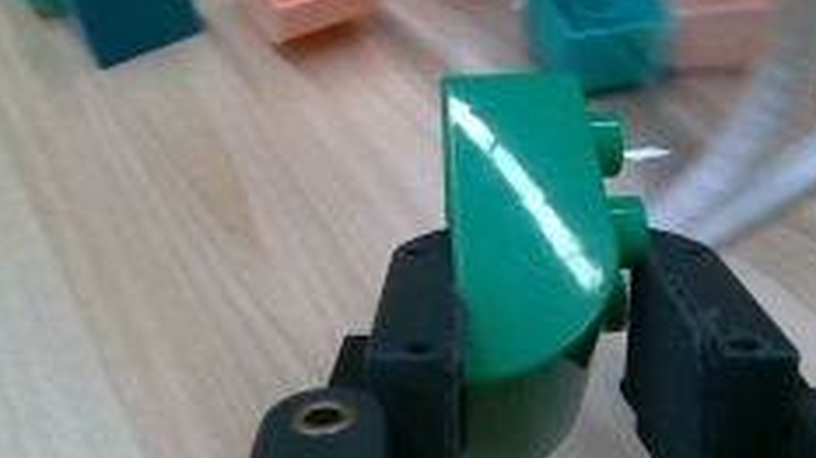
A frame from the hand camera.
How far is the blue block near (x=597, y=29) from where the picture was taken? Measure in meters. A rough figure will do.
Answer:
0.21 meters
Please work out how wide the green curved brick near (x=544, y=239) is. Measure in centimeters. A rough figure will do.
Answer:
2 centimeters
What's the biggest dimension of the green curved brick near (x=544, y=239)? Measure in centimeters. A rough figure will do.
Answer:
5 centimeters
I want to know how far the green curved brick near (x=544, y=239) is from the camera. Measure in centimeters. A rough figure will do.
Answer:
9 centimeters
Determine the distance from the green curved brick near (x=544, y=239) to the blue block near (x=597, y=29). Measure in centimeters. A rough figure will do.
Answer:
13 centimeters
